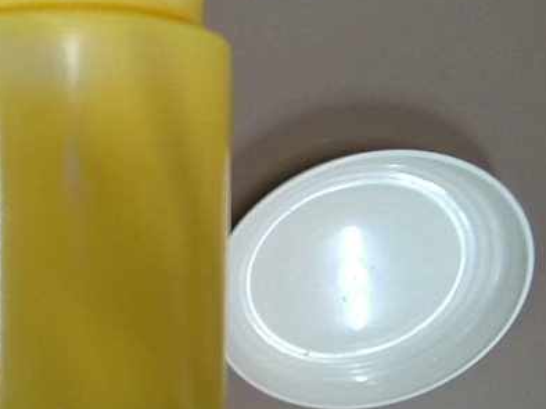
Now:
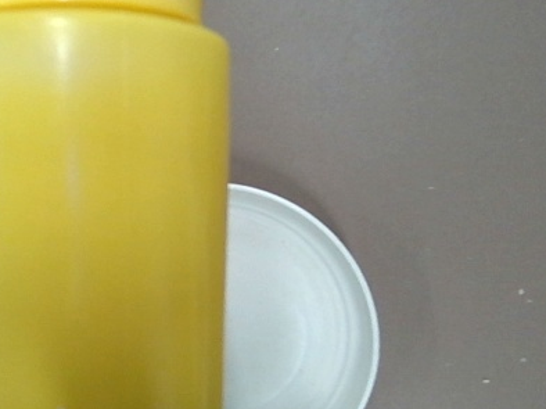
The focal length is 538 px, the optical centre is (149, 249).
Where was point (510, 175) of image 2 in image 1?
out of view
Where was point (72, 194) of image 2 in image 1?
moved
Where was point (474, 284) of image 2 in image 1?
out of view
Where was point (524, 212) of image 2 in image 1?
out of view
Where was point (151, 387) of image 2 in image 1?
moved
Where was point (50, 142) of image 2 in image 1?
moved
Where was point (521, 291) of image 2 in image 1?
out of view
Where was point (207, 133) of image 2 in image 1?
moved
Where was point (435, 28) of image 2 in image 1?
out of view
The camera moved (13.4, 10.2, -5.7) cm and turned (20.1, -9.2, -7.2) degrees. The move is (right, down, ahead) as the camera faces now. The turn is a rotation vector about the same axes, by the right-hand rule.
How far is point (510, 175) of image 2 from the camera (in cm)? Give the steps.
Match in image 1: out of view, so can't triangulate
Depth by eye ≈ 30.3 cm
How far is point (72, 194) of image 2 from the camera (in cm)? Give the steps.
Match in image 1: it moved, so can't triangulate
Depth by eye ≈ 7.4 cm
